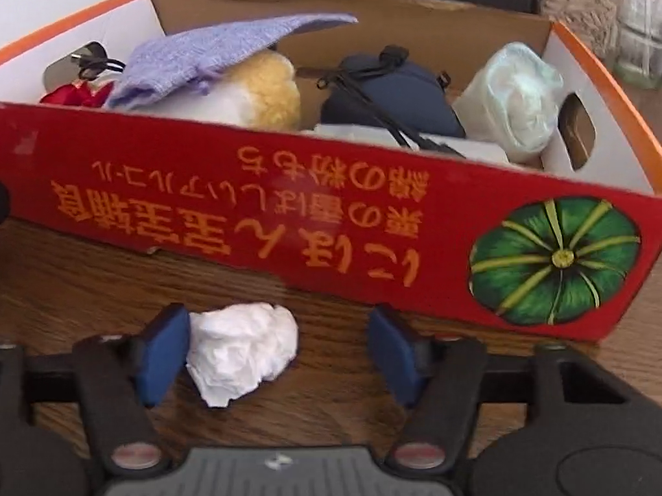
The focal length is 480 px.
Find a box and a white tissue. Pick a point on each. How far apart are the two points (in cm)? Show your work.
Box: at (428, 233), depth ≈ 14.7 cm
White tissue: at (241, 347), depth ≈ 14.2 cm
Gap in the image plane ≈ 6.8 cm
Depth gap = 14.7 - 14.2 = 0.5 cm
Total distance = √(gap in the image plane² + depth gap²) = √(6.8² + 0.5²) = 6.8 cm
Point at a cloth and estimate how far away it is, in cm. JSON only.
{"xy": [212, 54], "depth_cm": 21.3}
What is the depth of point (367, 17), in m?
0.329
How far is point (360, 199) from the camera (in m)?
0.147
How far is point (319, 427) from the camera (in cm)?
13.8
